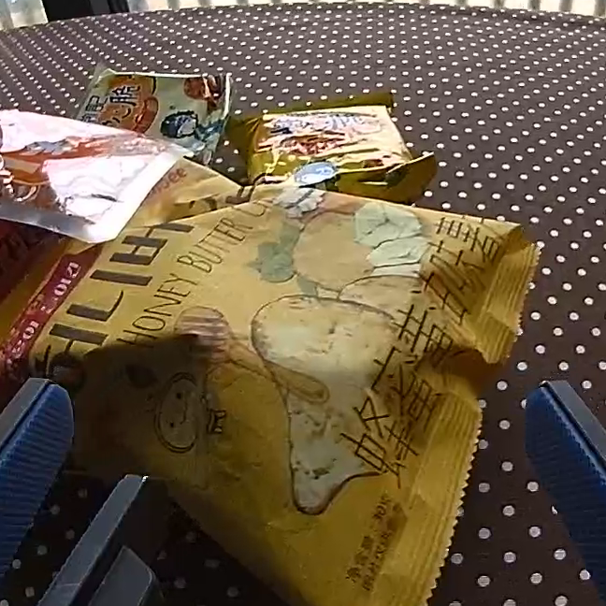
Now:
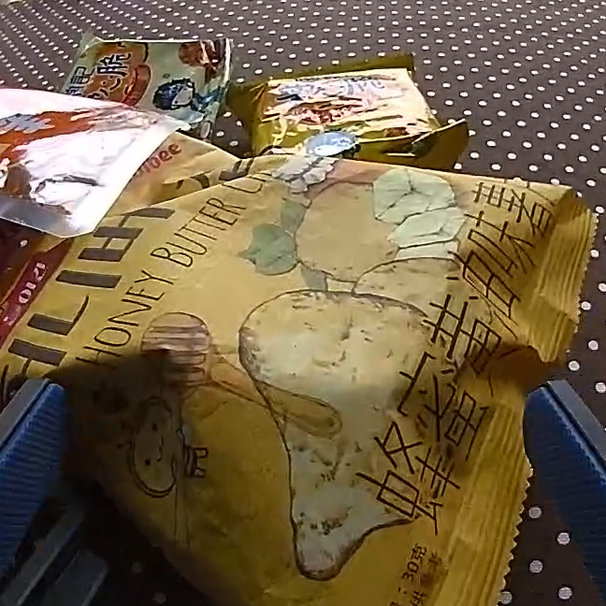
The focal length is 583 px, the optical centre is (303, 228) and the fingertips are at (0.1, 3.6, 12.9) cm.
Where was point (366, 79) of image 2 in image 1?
[349, 115]
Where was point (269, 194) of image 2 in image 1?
[271, 218]
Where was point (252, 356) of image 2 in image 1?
[261, 342]
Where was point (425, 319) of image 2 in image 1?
[393, 322]
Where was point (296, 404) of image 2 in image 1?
[295, 379]
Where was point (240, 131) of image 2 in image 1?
[237, 159]
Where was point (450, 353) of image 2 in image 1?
[412, 349]
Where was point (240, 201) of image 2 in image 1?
[247, 222]
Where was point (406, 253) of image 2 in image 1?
[380, 271]
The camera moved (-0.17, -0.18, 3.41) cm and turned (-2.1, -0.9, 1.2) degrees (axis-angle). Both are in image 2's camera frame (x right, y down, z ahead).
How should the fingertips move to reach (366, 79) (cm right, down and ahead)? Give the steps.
In image 1: (349, 115)
Lens distortion: too large to triangulate
Depth by eye ≈ 23.8 cm
Right of the camera ≈ 2.6 cm
Down from the camera ≈ -6.3 cm
Offset = (right, down, depth) - fingertips = (2.6, -6.3, 23.8) - (0.1, 3.6, 12.9) = (2.5, -9.9, 10.9) cm
If I closed now, would that point be between the fingertips? no
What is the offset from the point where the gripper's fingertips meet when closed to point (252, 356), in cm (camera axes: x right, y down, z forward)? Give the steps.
In image 1: (261, 342)
Lens distortion: small
Corrected for the turn = (261, 342) rotated by (2.1, 0.9, -1.2) degrees = (273, 321)
Parallax in y = 321 - 356 = -35 px
Pixels from centre = 321 - 228 = 93 px
Depth = (focal length · move down - pixels from centre · move ahead) / parallax = (583 · (-0.18) - 93 · 3.41) / (-35) = (-104.94 - 317.13) / (-35) = -422.07 / (-35) = 12.1 cm
Right of the camera = (x - centre x) · depth / focal length = (252 - 303) · 12.1 / 583 = -1.1 cm
Down from the camera = (y - centre y) · depth / focal length = (356 - 228) · 12.1 / 583 = 2.7 cm
Offset = (right, down, depth) - fingertips = (-1.1, 2.7, 12.1) - (0.1, 3.6, 12.9) = (-1.2, -0.9, -0.8) cm
If I closed now, would that point be between the fingertips? maybe
